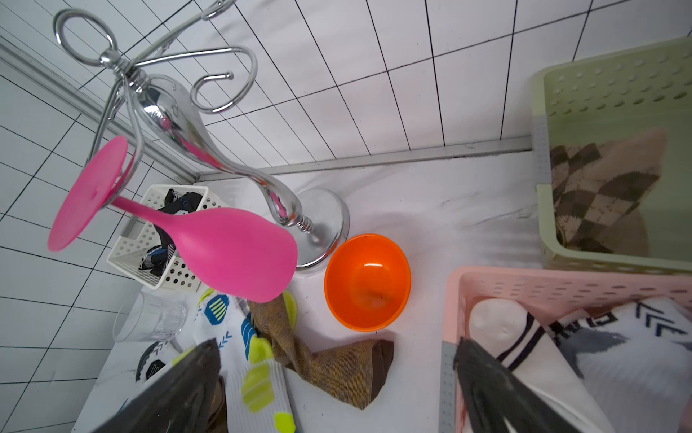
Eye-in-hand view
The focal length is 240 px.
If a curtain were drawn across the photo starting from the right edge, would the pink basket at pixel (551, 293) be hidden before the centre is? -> yes
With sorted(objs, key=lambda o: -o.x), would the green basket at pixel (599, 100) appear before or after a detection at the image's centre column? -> before
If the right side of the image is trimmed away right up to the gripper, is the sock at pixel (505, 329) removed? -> yes
